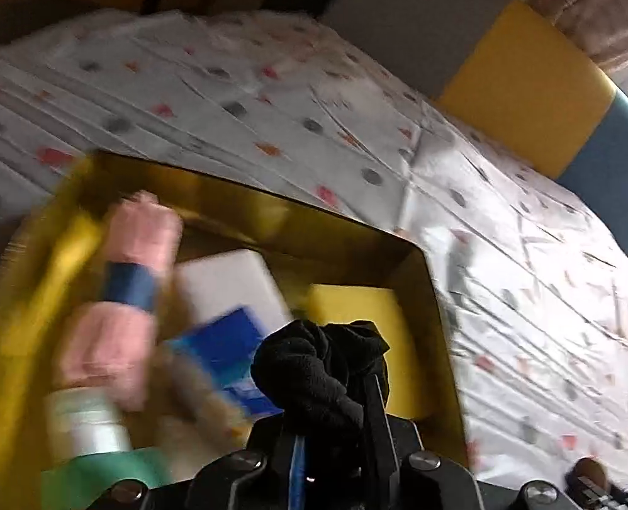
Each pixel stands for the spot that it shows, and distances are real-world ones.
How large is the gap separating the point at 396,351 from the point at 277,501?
0.203 meters

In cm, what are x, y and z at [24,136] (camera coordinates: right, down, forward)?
(-26.8, -11.4, 27.2)

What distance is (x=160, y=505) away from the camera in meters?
0.062

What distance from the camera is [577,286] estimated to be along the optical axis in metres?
0.568

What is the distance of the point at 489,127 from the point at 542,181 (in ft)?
0.636

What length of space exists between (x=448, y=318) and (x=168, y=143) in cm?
31.4

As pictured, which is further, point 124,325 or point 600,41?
point 600,41

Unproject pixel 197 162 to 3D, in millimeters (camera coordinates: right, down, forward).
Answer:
(-107, -86, 340)

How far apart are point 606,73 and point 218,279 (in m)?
1.213

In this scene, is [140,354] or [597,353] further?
[597,353]

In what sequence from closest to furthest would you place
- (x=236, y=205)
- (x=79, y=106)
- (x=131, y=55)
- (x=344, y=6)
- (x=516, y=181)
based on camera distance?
1. (x=236, y=205)
2. (x=79, y=106)
3. (x=131, y=55)
4. (x=516, y=181)
5. (x=344, y=6)

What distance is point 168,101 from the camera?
38.4cm

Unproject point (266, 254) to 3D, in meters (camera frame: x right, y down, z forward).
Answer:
(-0.038, 0.000, 0.305)

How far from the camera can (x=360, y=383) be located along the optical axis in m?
0.115

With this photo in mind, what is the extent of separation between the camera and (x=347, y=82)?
0.579 meters

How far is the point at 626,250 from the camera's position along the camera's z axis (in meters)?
0.892

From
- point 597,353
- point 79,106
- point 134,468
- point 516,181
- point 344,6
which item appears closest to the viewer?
point 134,468

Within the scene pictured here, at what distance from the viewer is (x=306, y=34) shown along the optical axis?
717mm

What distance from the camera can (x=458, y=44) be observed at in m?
0.819

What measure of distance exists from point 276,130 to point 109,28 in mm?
334

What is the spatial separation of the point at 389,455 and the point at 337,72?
2.082 ft

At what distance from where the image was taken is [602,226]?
744mm

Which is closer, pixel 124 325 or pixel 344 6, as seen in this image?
pixel 124 325
